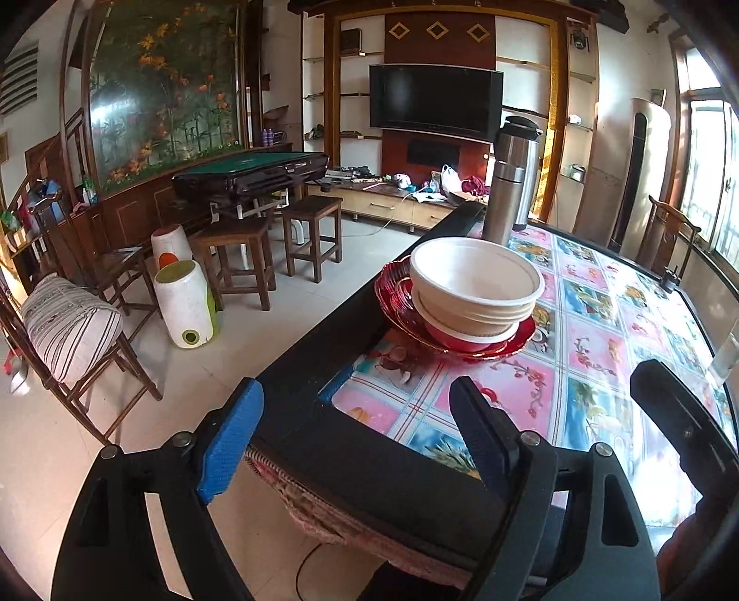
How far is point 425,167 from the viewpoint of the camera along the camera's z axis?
2499 millimetres

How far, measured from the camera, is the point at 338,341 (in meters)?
0.323

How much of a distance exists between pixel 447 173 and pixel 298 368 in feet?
8.317

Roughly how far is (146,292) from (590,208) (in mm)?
3619

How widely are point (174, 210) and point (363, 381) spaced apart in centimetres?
287.3

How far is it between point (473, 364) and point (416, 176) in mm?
2708

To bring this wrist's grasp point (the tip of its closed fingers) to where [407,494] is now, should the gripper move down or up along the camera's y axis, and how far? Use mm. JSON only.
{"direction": "down", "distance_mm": 116}

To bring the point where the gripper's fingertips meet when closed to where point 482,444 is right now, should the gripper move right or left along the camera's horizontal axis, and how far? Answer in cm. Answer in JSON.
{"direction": "right", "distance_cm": 4.2}

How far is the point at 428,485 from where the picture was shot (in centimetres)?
18.9

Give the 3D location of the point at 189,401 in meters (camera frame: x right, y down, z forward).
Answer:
(-0.735, 0.437, 1.062)

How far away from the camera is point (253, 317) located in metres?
1.526

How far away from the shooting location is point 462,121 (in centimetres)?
198.1

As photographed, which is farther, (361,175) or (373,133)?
(361,175)

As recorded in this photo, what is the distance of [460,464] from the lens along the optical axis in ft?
0.671

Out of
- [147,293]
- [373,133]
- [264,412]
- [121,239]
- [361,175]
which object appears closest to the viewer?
[264,412]

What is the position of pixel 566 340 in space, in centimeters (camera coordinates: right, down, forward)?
(30.5, 5.3, 32.6)

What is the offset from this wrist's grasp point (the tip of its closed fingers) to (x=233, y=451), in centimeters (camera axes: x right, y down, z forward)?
(-4.0, 1.4, -5.3)

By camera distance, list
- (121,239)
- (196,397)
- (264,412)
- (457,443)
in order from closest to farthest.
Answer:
(457,443), (264,412), (196,397), (121,239)

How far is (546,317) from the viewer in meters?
0.367

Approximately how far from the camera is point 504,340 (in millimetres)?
262

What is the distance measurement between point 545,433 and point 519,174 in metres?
0.475

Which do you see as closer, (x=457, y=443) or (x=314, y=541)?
(x=457, y=443)

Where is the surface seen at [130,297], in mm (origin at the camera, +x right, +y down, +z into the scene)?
(-1698, -43, 1672)

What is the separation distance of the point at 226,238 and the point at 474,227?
1.237 metres

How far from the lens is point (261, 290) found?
151.5 centimetres

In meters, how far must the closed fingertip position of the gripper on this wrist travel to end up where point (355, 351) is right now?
0.183

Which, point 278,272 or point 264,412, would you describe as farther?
point 278,272
